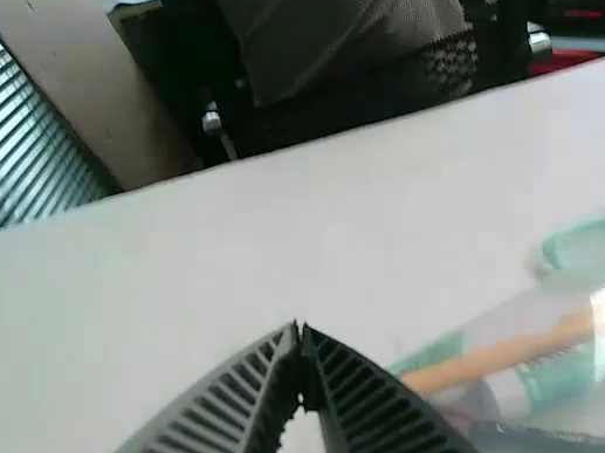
Q1. Which is nearer in depth, pixel (49, 386) or pixel (210, 438)?
1: pixel (210, 438)
2: pixel (49, 386)
A1. 1

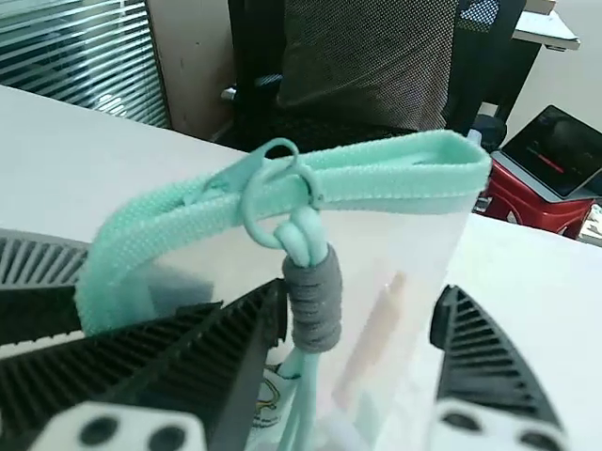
Q2. Which is nearer in depth, pixel (298, 65) or pixel (177, 45)?
1: pixel (298, 65)
2: pixel (177, 45)
A2. 1

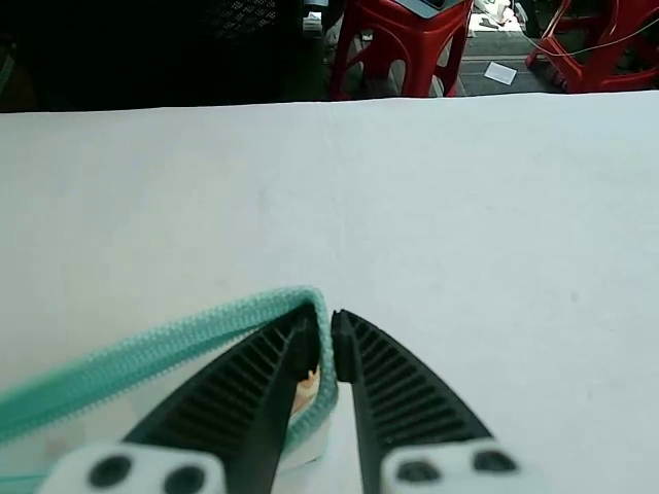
Q3. Which is nearer in depth, pixel (175, 260) or pixel (89, 431)?
1: pixel (89, 431)
2: pixel (175, 260)
A3. 1

